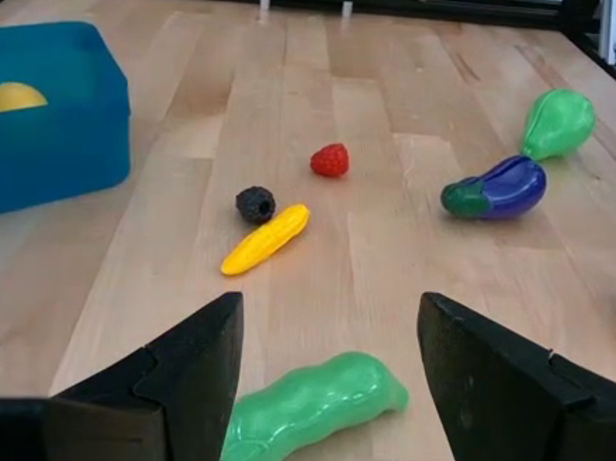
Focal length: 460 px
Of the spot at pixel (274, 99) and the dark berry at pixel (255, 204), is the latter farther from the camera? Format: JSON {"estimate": false}
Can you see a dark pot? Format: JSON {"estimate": false}
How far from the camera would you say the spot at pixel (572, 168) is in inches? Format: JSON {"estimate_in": 14.6}
